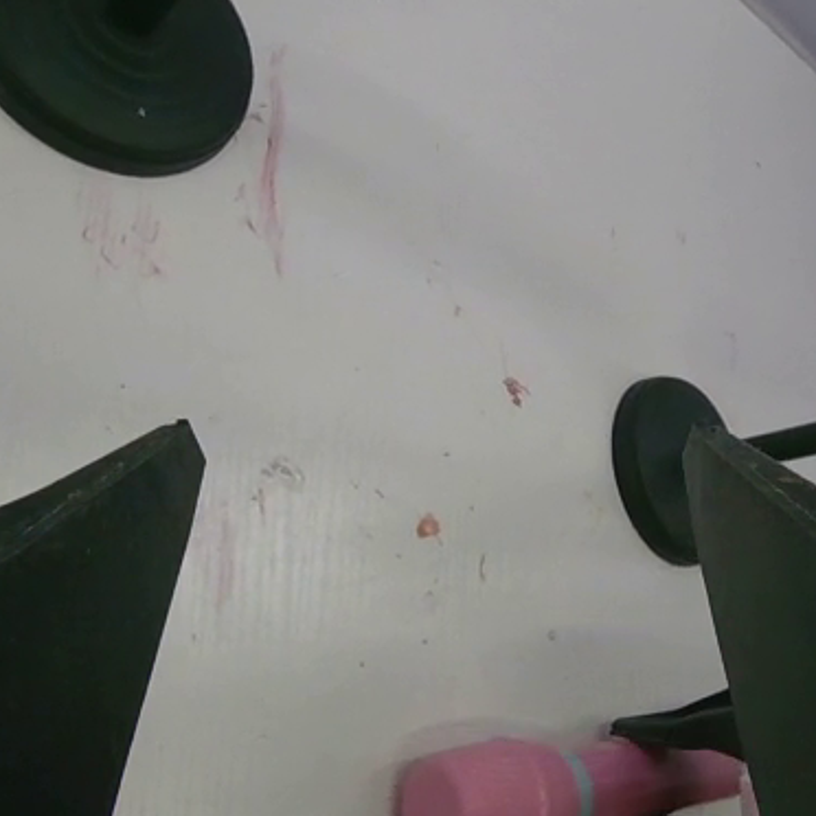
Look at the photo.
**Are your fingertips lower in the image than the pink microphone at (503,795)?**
no

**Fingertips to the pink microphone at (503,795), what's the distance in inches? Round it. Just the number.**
9

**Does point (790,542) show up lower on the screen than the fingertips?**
yes

